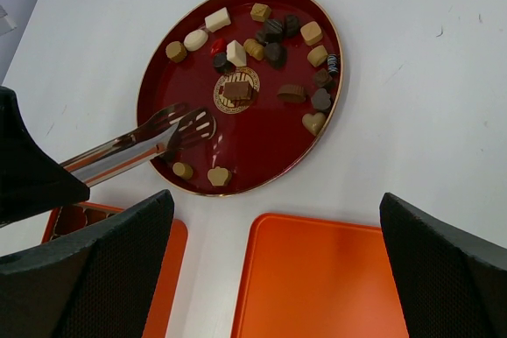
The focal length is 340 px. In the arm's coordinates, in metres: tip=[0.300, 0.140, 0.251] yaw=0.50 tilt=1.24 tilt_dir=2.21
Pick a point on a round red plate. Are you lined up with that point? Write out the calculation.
Round red plate: pixel (259, 141)
Spot straight below the gripper: (361, 244)
Gap right in the picture ≈ -0.117 m
Gap up in the picture ≈ 0.128 m
Picture right, in the arm's axes = (cos(yaw), sin(yaw)) = (cos(0.50), sin(0.50)) = (0.878, 0.479)
Picture up, in the arm's axes = (-sin(yaw), cos(yaw)) = (-0.479, 0.878)
Move = gap right × picture right + gap up × picture up = -0.117 × (0.878, 0.479) + 0.128 × (-0.479, 0.878) = (-0.164, 0.056) m
New position = tip + move = (0.300, 0.140) + (-0.164, 0.056) = (0.136, 0.196) m
Distance to move = √((-0.164)² + 0.056²) = 0.173 m
Lined up (within 0.02 m)? 0.173 ≥ 0.02, so no
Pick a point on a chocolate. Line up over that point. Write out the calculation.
Chocolate: pixel (275, 52)
Spot straight below the gripper: (361, 244)
Gap right in the picture ≈ -0.089 m
Gap up in the picture ≈ 0.239 m
Picture right, in the arm's axes = (cos(yaw), sin(yaw)) = (cos(0.50), sin(0.50)) = (0.878, 0.479)
Picture up, in the arm's axes = (-sin(yaw), cos(yaw)) = (-0.479, 0.878)
Move = gap right × picture right + gap up × picture up = -0.089 × (0.878, 0.479) + 0.239 × (-0.479, 0.878) = (-0.193, 0.167) m
New position = tip + move = (0.300, 0.140) + (-0.193, 0.167) = (0.107, 0.307) m
Distance to move = √((-0.193)² + 0.167²) = 0.255 m
Lined up to begin with (within 0.02 m)? 0.255 ≥ 0.02, so no
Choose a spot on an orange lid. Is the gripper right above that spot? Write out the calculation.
Orange lid: pixel (318, 300)
Spot straight below the gripper: (361, 244)
Gap right in the picture ≈ -0.049 m
Gap up in the picture ≈ -0.056 m
Picture right, in the arm's axes = (cos(yaw), sin(yaw)) = (cos(0.50), sin(0.50)) = (0.878, 0.479)
Picture up, in the arm's axes = (-sin(yaw), cos(yaw)) = (-0.479, 0.878)
Move = gap right × picture right + gap up × picture up = -0.049 × (0.878, 0.479) + (-0.056) × (-0.479, 0.878) = (-0.016, -0.073) m
New position = tip + move = (0.300, 0.140) + (-0.016, -0.073) = (0.284, 0.067) m
Distance to move = √((-0.016)² + (-0.073)²) = 0.075 m
Lined up (within 0.02 m)? 0.075 ≥ 0.02, so no
